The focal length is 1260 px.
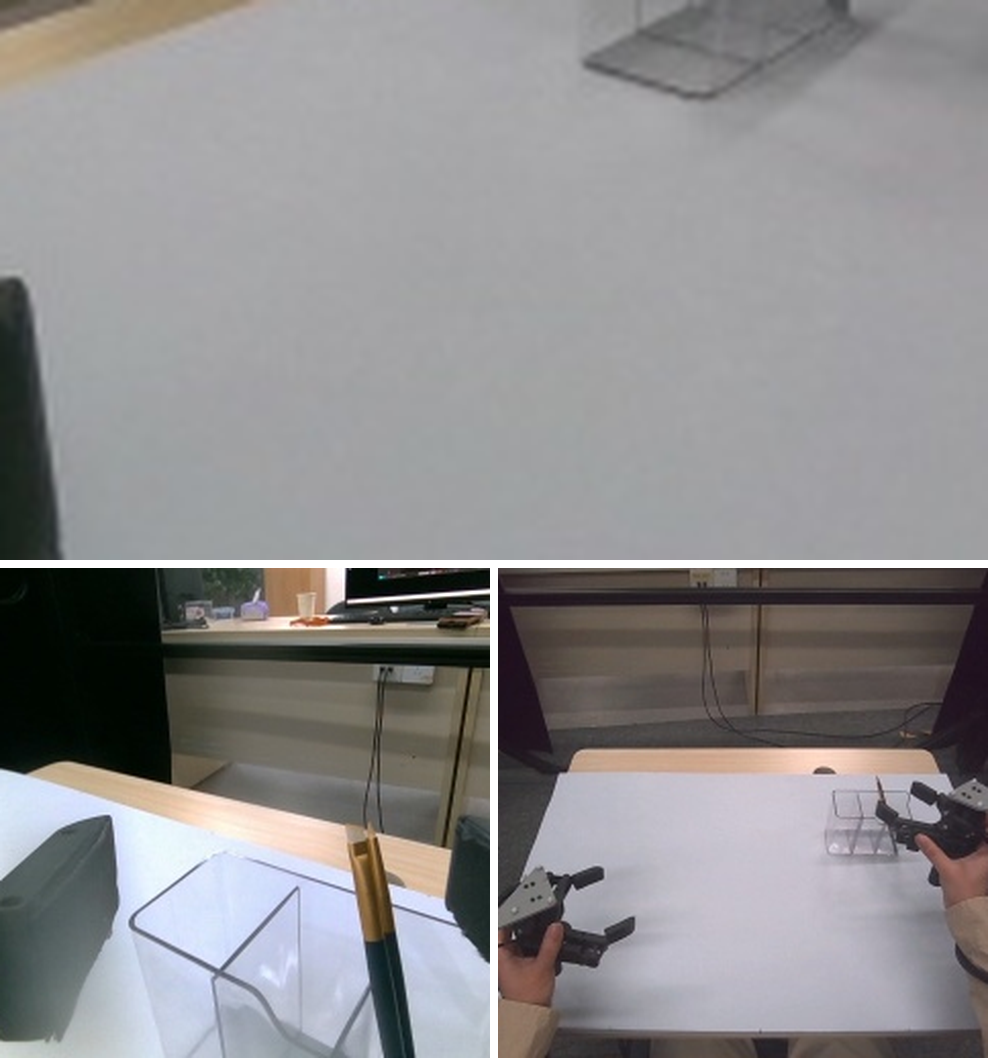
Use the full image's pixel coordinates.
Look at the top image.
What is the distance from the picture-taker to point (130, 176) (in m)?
0.405

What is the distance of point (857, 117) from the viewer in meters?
0.446

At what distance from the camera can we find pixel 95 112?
44.7cm

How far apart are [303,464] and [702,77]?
236mm

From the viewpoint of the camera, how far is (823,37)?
1.688 feet

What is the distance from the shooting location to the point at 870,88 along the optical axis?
0.469 meters

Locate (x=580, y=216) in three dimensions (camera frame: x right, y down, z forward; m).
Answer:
(0.027, -0.020, 0.385)

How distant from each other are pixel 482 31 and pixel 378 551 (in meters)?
0.298

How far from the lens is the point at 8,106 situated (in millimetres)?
449

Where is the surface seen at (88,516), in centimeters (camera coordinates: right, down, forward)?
(-8.6, 5.1, 27.2)

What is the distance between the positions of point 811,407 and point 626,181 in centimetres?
12.2

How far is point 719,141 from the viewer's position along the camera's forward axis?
0.430 metres

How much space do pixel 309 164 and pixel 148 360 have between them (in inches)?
4.49

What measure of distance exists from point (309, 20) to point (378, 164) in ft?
0.455

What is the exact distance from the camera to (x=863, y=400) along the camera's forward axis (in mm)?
308

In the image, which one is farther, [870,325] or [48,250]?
[48,250]

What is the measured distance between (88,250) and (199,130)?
0.084 m

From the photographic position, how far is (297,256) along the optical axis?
365 millimetres

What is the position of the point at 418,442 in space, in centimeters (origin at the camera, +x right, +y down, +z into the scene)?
(-1.7, 3.7, 29.5)
